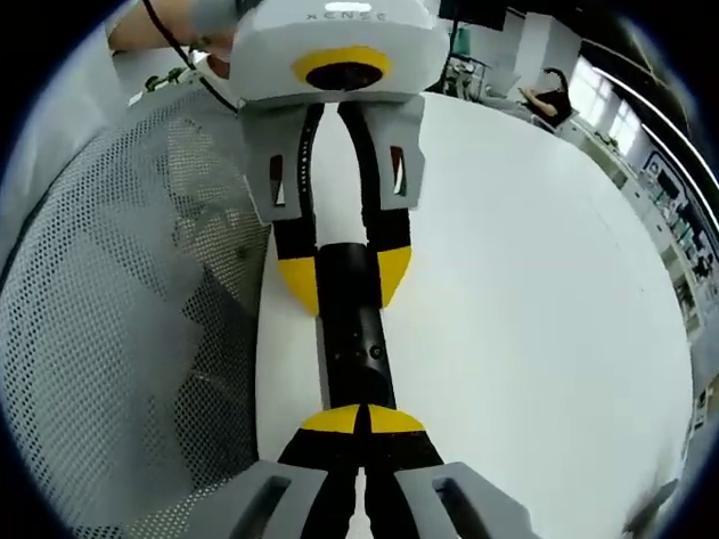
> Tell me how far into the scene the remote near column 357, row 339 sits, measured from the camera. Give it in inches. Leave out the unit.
6.2
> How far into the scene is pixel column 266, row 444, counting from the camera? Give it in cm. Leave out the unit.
12.0
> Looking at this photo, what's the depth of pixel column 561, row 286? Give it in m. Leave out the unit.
0.201
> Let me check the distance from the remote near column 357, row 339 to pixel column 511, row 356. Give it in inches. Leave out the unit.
5.1
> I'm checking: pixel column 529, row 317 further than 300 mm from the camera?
Nope
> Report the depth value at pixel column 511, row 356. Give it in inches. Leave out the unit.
6.3
